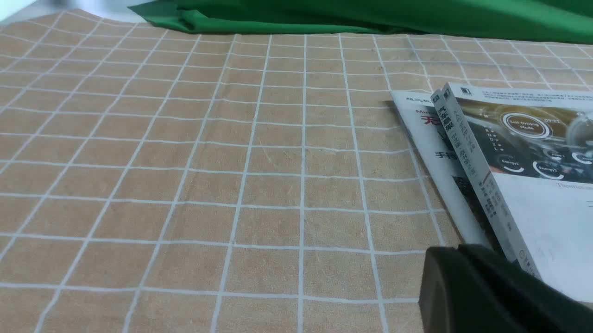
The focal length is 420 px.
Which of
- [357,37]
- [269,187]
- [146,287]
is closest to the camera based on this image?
[146,287]

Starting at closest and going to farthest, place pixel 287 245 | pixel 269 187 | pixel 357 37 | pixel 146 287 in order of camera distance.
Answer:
pixel 146 287
pixel 287 245
pixel 269 187
pixel 357 37

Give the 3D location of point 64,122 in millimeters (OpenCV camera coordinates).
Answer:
(-238, -50, 427)

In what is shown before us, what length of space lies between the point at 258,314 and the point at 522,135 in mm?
261

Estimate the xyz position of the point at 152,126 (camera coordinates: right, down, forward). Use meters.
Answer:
(-0.148, -0.046, 0.426)

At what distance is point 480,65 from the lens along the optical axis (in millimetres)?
549

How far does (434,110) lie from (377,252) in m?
0.212

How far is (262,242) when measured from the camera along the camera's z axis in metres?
0.307

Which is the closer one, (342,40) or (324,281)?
(324,281)

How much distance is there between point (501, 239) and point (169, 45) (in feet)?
1.618

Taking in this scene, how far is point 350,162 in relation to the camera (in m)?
0.388

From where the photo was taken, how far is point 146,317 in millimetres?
255

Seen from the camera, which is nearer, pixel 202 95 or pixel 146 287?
pixel 146 287

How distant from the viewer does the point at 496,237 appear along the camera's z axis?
1.016 ft

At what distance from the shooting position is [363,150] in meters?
0.404

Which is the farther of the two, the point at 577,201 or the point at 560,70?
the point at 560,70

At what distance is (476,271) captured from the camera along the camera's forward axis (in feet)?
0.330

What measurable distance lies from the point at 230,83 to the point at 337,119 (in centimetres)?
14.5

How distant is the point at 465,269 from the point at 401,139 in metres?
0.329

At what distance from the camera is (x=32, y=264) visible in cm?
28.4

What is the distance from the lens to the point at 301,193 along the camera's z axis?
352 millimetres

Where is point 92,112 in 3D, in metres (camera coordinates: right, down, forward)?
(-0.217, -0.062, 0.444)

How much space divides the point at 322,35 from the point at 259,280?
452mm
